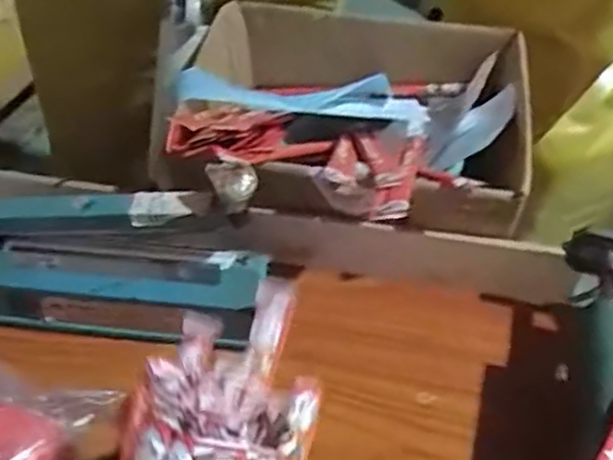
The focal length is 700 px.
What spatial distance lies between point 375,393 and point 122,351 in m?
0.242

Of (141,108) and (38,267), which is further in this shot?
(141,108)

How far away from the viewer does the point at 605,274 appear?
629 mm

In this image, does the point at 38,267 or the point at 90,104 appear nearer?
the point at 38,267

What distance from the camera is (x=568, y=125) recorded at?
104.8cm

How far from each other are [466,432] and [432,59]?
0.481 metres

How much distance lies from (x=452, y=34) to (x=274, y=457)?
617 millimetres

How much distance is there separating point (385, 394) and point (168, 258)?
0.233 meters

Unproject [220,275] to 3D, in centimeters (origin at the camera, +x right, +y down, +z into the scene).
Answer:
(-7.9, 4.2, 63.9)

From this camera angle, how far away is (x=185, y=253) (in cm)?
63.9

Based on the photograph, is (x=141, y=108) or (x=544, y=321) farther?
(x=141, y=108)

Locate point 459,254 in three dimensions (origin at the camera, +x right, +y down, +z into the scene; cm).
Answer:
(14.8, 2.4, 69.0)

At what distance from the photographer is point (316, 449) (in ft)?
1.966

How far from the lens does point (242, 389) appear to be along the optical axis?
47.9 centimetres

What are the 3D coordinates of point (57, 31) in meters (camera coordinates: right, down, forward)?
(-0.369, -0.296, 1.031)

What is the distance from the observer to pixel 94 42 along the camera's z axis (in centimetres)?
101.1

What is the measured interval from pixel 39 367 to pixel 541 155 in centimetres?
77.5

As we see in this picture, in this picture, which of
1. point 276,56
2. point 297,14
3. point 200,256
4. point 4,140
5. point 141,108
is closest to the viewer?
point 200,256

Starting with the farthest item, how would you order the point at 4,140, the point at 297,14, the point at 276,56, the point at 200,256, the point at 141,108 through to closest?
the point at 4,140
the point at 141,108
the point at 276,56
the point at 297,14
the point at 200,256

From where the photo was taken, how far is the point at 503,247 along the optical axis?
0.675 m

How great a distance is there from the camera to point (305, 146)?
775 millimetres

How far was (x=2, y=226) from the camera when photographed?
0.634 metres

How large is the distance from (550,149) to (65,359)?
2.512ft
